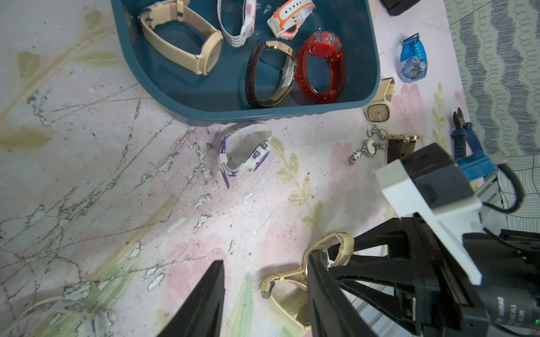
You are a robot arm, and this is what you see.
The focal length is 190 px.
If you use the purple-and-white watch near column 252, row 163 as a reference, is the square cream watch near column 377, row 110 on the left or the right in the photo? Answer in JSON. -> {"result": "right"}
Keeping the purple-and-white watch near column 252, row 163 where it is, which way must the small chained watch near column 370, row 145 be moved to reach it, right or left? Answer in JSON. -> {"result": "left"}
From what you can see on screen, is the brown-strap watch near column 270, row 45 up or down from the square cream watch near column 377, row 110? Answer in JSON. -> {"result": "up"}
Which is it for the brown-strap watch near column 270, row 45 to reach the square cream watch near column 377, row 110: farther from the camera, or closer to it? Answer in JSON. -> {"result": "farther"}
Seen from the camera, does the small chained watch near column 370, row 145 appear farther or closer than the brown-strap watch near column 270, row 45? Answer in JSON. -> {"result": "farther"}
